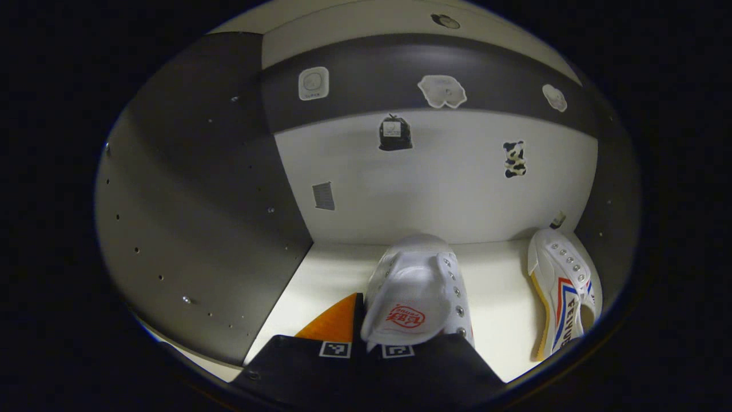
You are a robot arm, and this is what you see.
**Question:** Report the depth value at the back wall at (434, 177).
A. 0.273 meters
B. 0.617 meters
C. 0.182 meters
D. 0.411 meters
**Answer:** C.

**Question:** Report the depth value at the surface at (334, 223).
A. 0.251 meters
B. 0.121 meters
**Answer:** A.

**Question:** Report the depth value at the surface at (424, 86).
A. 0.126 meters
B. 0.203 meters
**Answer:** A.

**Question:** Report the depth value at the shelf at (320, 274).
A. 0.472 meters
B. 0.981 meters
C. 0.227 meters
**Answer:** C.

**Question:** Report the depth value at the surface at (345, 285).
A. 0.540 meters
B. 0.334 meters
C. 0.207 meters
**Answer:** C.

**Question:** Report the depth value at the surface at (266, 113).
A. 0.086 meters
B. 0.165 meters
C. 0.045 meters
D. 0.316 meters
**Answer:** B.

